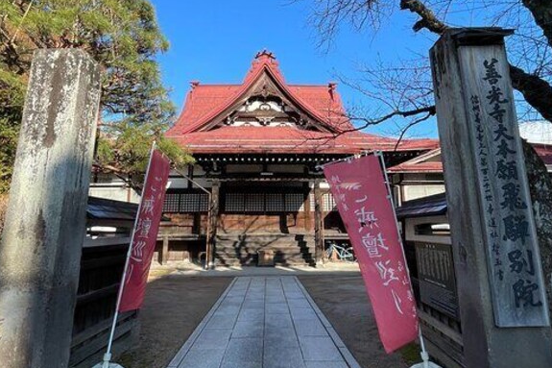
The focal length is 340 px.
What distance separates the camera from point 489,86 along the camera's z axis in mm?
3078

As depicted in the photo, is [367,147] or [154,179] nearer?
[154,179]

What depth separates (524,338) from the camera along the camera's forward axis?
9.07 ft

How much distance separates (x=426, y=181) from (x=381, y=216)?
12573 millimetres

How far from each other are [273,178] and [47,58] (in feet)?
36.1

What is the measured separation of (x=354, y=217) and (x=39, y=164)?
3.25m

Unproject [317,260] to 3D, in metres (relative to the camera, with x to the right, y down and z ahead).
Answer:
(1.62, 2.95, 13.48)

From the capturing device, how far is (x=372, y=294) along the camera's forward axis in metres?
3.92

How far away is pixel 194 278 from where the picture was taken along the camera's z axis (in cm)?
1153

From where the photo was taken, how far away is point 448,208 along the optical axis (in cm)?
334

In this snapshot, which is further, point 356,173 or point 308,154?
point 308,154

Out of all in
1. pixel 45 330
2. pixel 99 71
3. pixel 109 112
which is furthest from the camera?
pixel 109 112

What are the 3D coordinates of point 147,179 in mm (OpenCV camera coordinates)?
(-1483, -69, 3907)

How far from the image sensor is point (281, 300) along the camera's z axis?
26.0ft

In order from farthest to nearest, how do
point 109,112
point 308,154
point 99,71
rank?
point 308,154 > point 109,112 > point 99,71

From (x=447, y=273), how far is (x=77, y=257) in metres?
3.84

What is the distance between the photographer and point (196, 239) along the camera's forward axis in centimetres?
1461

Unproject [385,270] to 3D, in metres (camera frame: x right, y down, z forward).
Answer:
(1.21, 0.94, 3.80)

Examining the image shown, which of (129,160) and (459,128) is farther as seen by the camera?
(129,160)

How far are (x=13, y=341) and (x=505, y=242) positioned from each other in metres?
4.05

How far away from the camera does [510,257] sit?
112 inches

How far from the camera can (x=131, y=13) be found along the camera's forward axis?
724 cm

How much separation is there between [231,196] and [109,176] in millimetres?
5303
